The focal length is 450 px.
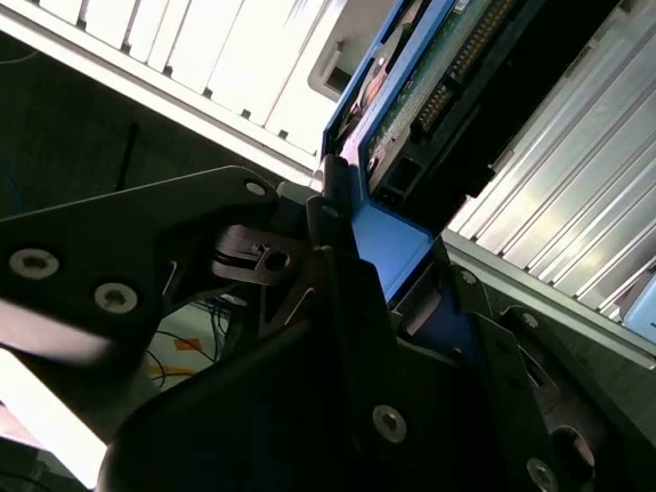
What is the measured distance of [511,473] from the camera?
7.0 centimetres

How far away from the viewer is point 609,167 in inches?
17.73

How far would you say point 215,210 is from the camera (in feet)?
0.323

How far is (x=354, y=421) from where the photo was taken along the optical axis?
0.065m

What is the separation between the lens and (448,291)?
12.0 centimetres

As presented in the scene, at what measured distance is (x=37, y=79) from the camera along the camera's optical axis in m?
1.238

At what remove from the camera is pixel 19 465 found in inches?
75.67

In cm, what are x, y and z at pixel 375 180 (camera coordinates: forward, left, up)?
(13.5, -1.4, 2.0)

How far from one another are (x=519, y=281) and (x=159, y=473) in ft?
1.757

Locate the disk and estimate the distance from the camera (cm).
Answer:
(451, 64), 11.8 cm

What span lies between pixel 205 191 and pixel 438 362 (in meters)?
0.063

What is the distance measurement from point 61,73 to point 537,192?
128.1 cm

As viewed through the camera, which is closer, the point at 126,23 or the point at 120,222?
the point at 120,222

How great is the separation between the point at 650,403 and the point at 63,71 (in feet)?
7.998

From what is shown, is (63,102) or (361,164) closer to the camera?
(361,164)

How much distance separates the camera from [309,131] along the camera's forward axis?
0.443 meters

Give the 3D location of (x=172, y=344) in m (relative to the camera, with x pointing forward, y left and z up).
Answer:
(1.523, 0.517, -0.327)

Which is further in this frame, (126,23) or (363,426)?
(126,23)
